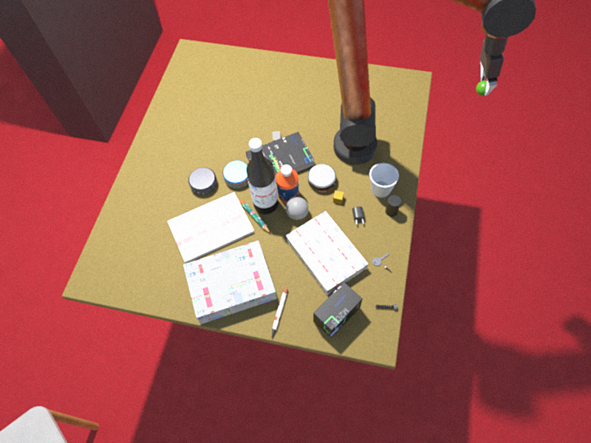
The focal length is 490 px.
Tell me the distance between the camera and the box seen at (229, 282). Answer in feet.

Around 4.3 feet

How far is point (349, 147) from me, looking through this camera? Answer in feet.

Around 5.0 feet

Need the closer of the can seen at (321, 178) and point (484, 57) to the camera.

Point (484, 57)

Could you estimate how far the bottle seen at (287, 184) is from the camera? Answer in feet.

Around 4.6 feet

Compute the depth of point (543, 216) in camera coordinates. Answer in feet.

Around 7.8 feet

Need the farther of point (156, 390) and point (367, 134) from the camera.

Point (156, 390)

